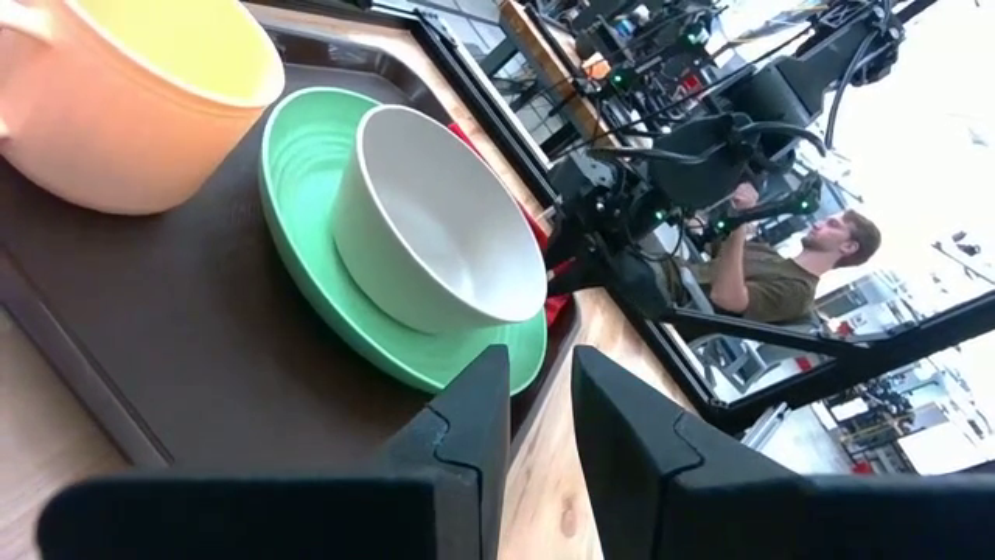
Is the orange cup left or right of the gripper, and by how much?
[A] left by 13.4 cm
[B] right by 13.4 cm
-> [A] left by 13.4 cm
The tray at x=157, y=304, left of the hand or right of it?
[A] left
[B] right
-> [A] left
my fingertips and the white bowl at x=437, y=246, less than 20 cm apart?
[A] No
[B] Yes
-> [A] No
Tell me the up/down offset of the orange cup relative to the end effector's line of sight in the wrist image.
[A] up by 6.4 cm
[B] down by 6.4 cm
-> [A] up by 6.4 cm
With 6 cm more along my pointing direction, would I still be short of the tray?
[A] No
[B] Yes
-> [B] Yes
what's the forward distance to the orange cup from the fingertips along the approach axis
[A] 39.7 cm
[B] 18.9 cm
[C] 9.0 cm
[D] 83.5 cm
-> [C] 9.0 cm
